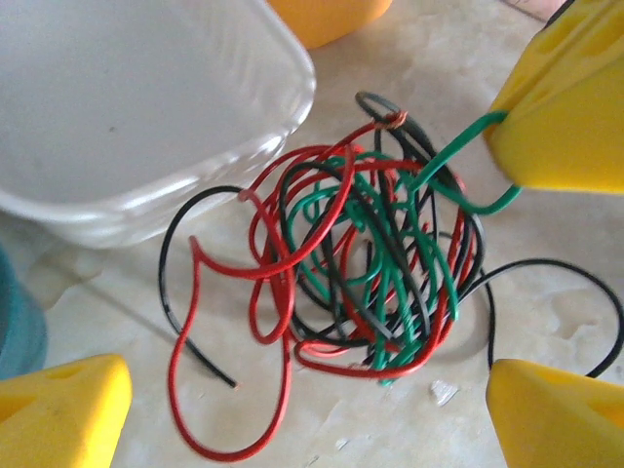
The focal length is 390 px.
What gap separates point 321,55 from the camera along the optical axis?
0.298 meters

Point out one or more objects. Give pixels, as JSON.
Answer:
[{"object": "cables", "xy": [373, 254]}]

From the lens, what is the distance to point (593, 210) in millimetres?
287

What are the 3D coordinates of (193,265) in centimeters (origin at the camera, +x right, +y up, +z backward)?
(-6.1, -1.6, -21.0)

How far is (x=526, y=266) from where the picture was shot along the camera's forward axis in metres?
0.254

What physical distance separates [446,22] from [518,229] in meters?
0.209

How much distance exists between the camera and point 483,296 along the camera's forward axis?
238mm

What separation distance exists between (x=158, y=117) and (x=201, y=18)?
0.078m

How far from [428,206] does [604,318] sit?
135mm

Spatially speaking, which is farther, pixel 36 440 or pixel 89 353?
pixel 89 353

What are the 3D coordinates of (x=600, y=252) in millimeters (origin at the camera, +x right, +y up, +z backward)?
(211, -11, -271)

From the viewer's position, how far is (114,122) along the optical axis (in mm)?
234

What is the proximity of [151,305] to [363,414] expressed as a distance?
12.2cm

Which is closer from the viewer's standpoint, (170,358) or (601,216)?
(170,358)

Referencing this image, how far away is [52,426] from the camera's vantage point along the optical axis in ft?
0.222

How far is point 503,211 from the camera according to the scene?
269 mm

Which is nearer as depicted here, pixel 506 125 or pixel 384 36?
pixel 506 125

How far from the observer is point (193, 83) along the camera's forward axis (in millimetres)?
257
